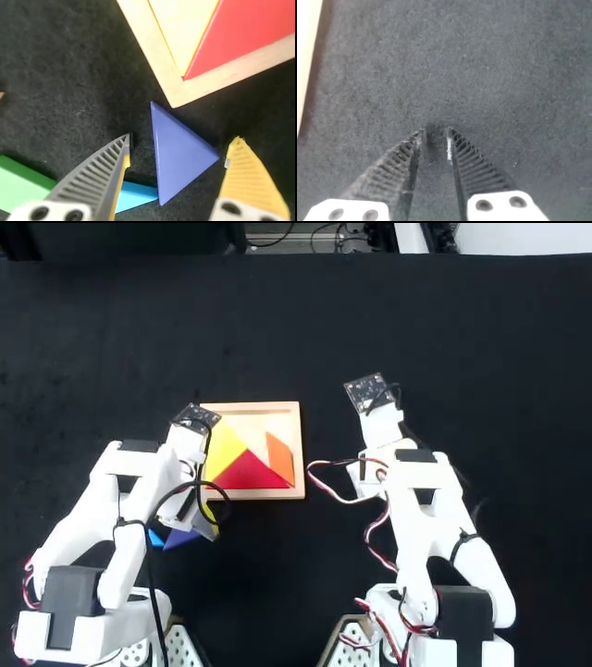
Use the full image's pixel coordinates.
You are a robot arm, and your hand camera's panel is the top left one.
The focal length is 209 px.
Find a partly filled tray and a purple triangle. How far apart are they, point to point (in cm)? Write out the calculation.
Partly filled tray: at (152, 50), depth ≈ 8.7 cm
Purple triangle: at (177, 156), depth ≈ 11.3 cm
Offset in the image plane ≈ 5.2 cm
Depth offset = 11.3 − 8.7 = 2.6 cm
Straight-line distance = √(offset in the image plane² + depth offset²) = √(5.2² + 2.6²) = 5.8 cm
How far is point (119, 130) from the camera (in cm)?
11.3
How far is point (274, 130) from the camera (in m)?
0.114
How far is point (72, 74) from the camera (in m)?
0.097
